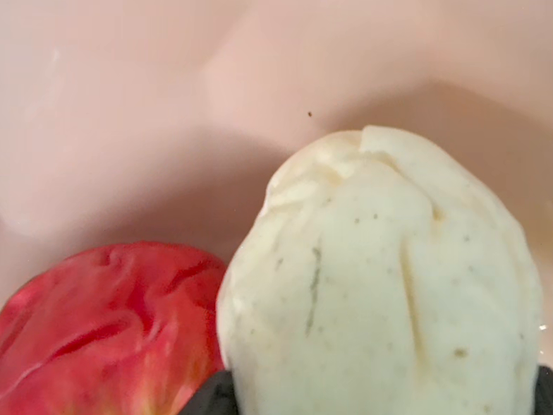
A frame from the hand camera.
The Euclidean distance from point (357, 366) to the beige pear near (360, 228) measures 2 cm.
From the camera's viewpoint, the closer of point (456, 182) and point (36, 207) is point (456, 182).
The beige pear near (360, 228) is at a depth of 8 cm.
